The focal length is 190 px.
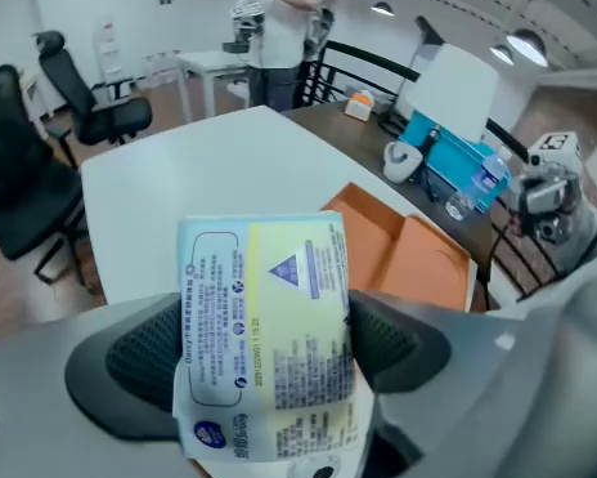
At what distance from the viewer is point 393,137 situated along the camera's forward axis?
2.377 feet

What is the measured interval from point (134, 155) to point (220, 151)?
0.21 metres

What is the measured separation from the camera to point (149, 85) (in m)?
1.75

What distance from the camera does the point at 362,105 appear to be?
69.3 cm

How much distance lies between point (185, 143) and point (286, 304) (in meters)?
0.46

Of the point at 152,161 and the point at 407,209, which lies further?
the point at 407,209

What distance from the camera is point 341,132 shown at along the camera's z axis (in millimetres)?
623

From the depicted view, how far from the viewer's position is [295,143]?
47.4cm

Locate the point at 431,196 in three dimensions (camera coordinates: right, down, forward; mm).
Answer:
(397, -110, 531)

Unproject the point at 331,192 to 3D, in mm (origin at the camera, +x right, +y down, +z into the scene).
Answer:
(71, -96, 405)

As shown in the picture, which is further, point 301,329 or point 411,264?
point 411,264

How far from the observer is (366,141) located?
2.071 feet

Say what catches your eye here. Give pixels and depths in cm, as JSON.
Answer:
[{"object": "tissue pack", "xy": [269, 303], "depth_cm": 8.4}]

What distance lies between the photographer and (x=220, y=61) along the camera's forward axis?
87.3 centimetres

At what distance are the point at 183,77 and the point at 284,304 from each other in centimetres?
178.4

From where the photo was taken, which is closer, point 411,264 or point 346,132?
point 411,264

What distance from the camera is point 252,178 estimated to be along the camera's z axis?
369 mm

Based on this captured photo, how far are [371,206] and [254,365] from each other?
13.57 inches
